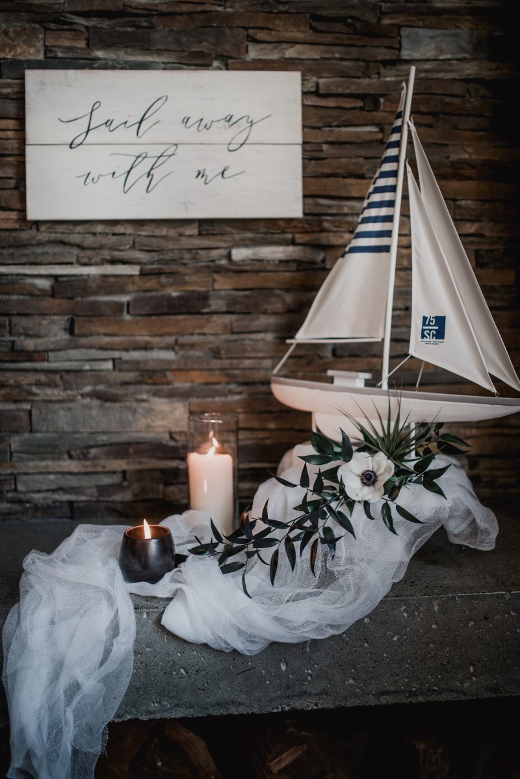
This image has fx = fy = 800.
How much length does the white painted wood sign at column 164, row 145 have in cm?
50 cm
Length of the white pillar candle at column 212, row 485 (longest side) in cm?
17 cm
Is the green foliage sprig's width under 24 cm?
yes
